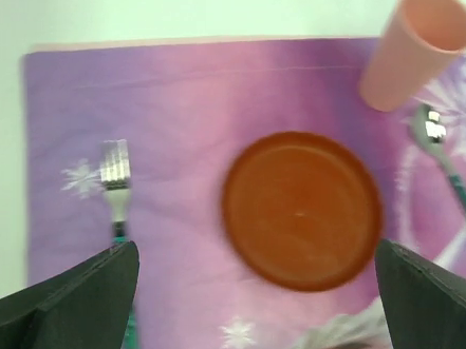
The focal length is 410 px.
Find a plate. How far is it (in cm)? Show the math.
Location: (302, 210)
Edges: (222, 211), (381, 211)
Size in pixels = 381 - 222 = 159 px
Real size ≈ 17.6 cm
Depth = focal length * real size / size in pixels = 410 * 17.6 / 159 = 45.4 cm
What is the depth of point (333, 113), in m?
0.50
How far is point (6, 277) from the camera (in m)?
0.37
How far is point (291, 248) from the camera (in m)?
0.42
